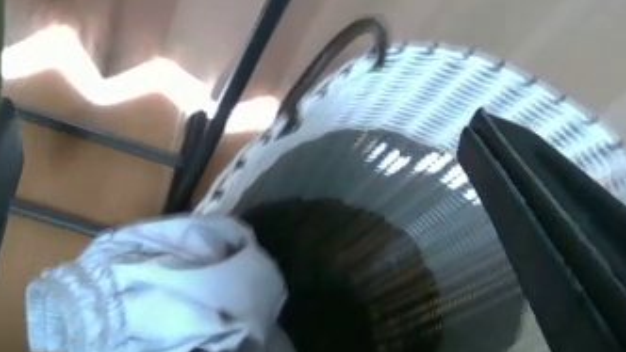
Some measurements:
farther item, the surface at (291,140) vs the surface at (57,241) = the surface at (57,241)
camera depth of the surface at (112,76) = 0.937 meters
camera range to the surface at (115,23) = 0.903 meters
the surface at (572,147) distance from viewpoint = 0.734 meters
